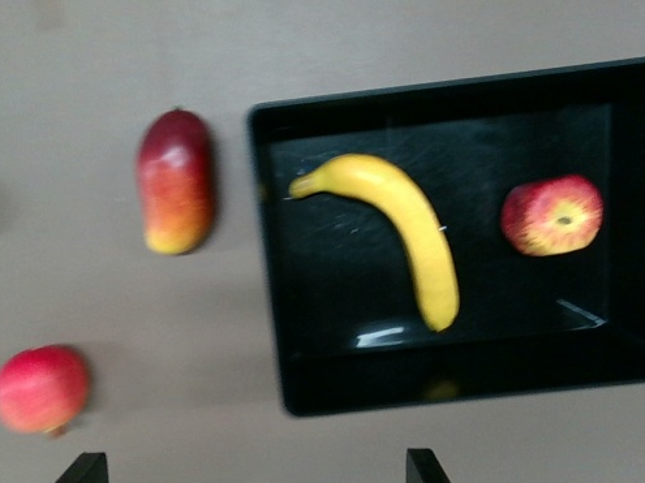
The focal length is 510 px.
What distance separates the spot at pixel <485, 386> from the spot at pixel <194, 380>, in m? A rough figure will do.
0.27 m.
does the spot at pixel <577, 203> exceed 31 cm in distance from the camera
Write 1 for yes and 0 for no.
1
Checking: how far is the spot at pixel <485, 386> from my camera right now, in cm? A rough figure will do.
41 cm.
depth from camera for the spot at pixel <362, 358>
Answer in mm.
481 mm.
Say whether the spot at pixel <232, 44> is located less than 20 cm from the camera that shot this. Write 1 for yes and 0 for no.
0
